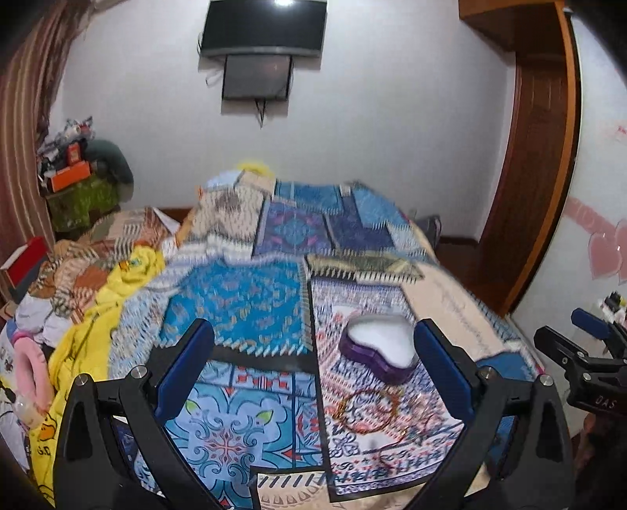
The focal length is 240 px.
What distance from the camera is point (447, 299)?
0.365m

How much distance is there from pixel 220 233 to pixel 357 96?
4.161 ft

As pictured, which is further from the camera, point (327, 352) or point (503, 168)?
point (503, 168)

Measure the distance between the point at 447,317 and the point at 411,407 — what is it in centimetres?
17.8

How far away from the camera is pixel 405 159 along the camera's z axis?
1.538 metres

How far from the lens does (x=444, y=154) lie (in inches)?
60.73

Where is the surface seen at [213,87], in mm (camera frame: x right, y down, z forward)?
(-609, -1001, 1113)

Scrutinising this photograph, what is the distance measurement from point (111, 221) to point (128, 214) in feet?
0.816

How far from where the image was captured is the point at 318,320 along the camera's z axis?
0.324 metres

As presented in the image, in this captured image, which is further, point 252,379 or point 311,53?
point 311,53

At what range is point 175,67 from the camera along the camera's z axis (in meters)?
0.974

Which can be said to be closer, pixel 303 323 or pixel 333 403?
pixel 333 403

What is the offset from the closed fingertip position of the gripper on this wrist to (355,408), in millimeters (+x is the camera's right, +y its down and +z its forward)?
(43, 127, 79)

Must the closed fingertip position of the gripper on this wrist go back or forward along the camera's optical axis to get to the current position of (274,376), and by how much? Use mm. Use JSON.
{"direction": "forward", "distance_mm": 102}

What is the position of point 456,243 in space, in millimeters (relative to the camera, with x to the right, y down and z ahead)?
(1221, -84, 1818)

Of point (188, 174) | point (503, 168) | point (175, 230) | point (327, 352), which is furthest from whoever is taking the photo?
point (503, 168)

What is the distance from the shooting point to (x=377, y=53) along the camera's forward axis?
1115mm

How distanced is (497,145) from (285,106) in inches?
71.74

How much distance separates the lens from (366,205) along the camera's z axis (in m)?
0.822

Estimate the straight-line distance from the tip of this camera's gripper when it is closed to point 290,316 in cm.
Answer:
21.1

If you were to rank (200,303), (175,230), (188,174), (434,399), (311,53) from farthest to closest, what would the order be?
(188,174), (311,53), (175,230), (200,303), (434,399)

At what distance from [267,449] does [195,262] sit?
0.473m

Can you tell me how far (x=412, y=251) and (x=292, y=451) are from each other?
0.458 meters

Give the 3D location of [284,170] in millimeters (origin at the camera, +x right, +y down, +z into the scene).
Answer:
(-192, -530, 1476)

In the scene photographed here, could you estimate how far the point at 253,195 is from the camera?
716 millimetres

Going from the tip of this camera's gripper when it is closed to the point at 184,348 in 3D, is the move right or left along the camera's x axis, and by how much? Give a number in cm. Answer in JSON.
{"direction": "left", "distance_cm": 5.1}

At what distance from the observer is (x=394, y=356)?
0.239 metres
